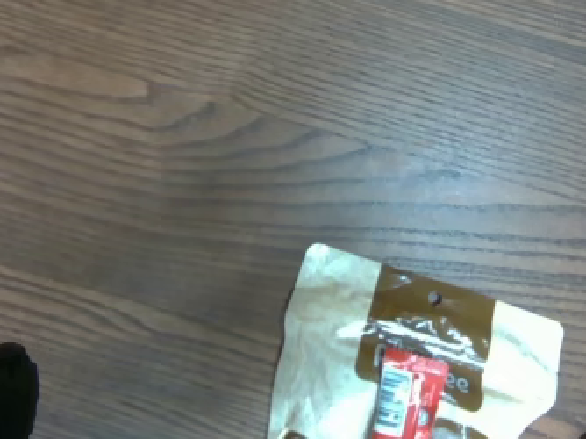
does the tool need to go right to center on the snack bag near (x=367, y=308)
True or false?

True.

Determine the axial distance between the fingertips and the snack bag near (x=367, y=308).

0.181 m.

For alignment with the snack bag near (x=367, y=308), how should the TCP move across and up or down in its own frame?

Right 0.019 m / down 0.132 m.

